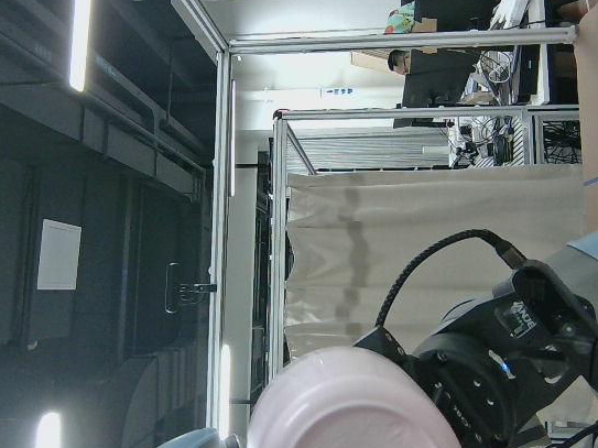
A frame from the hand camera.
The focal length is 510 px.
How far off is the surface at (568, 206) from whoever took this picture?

roughly 1.77 meters

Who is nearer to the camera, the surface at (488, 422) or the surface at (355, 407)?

the surface at (355, 407)

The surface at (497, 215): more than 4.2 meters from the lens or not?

no

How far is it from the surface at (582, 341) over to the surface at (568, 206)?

roughly 1.67 meters

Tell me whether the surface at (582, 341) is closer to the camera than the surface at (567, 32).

yes

